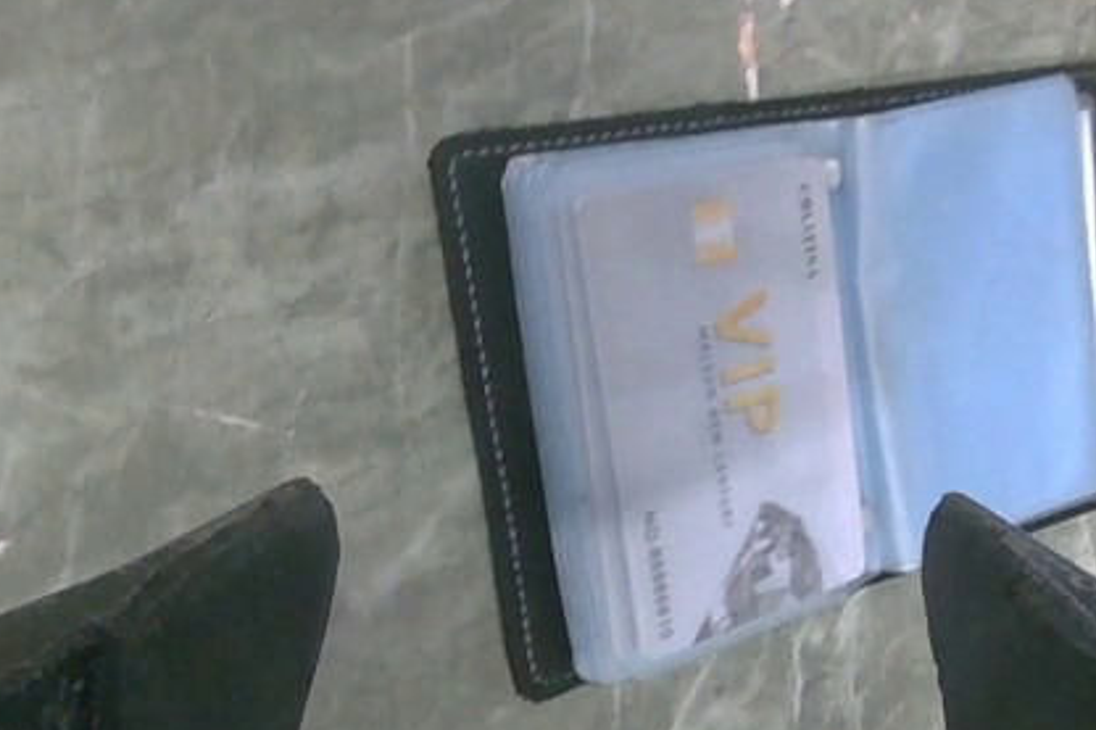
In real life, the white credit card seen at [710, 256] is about 8.4 centimeters long.
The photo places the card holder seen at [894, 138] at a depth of 22.3 centimeters.
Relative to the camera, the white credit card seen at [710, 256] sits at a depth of 20.6 centimeters.
